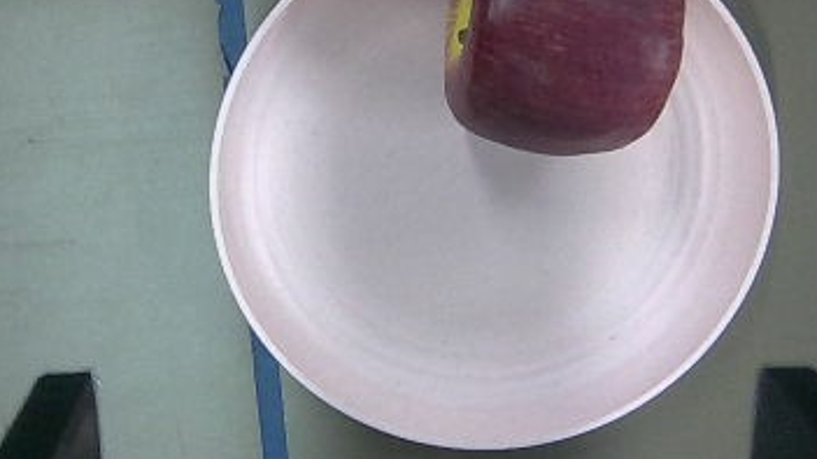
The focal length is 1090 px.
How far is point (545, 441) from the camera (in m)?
0.402
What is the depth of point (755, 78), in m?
0.370
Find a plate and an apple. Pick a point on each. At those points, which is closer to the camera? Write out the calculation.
Plate: at (473, 292), depth ≈ 41.3 cm
Apple: at (566, 8), depth ≈ 31.4 cm
Comparison: 31.4 < 41.3
Closer to the camera: apple
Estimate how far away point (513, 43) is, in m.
0.316
